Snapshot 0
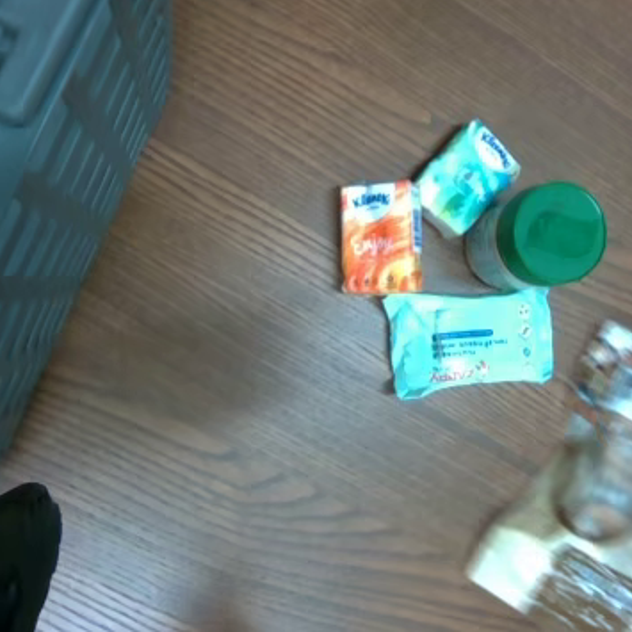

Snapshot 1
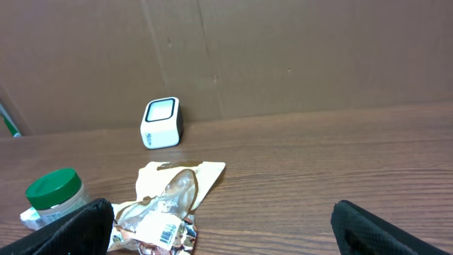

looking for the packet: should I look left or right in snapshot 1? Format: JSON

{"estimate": "left"}

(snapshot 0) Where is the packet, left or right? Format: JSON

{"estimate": "right"}

